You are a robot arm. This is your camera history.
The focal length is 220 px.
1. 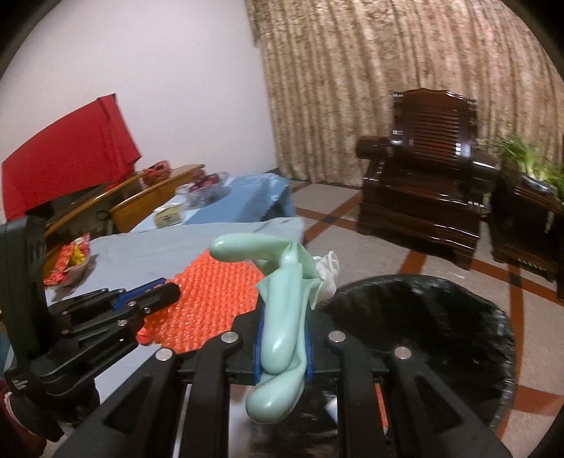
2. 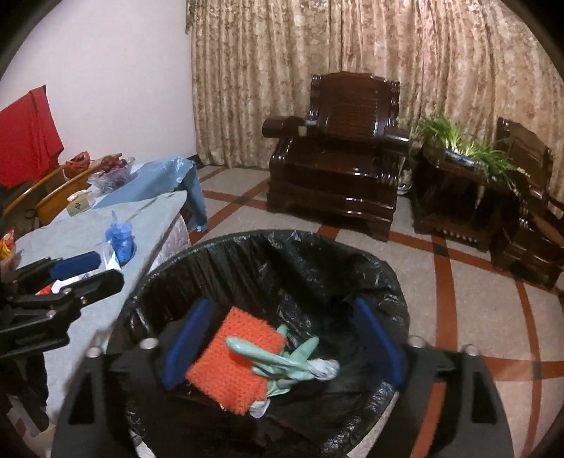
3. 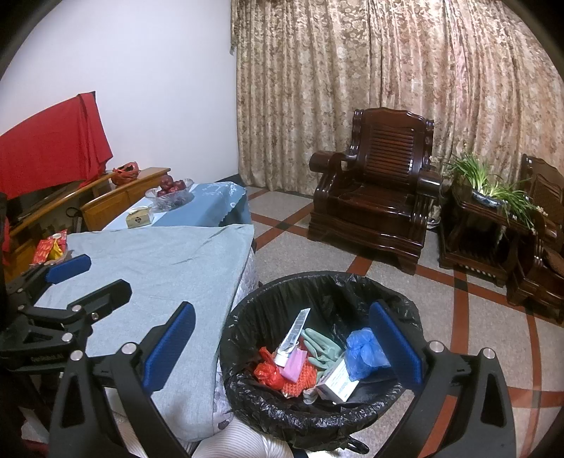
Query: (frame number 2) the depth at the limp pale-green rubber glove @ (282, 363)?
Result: 0.25 m
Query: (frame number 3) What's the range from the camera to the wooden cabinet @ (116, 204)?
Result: 1.24 m
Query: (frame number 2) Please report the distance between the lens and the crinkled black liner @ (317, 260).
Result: 0.32 m
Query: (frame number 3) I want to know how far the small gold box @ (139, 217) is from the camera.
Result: 0.77 m
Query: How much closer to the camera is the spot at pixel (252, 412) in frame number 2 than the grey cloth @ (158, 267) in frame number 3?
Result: 0.31 m
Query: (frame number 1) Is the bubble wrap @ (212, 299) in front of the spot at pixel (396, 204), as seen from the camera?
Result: yep
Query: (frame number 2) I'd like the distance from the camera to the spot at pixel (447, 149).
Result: 0.96 m
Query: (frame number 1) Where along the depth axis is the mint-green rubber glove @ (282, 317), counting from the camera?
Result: 0.09 m
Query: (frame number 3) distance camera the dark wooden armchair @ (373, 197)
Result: 1.36 m
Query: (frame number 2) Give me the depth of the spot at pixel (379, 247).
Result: 1.11 m
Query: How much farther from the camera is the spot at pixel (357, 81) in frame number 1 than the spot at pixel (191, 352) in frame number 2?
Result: 1.44 m
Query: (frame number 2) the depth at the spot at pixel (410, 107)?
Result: 1.25 m
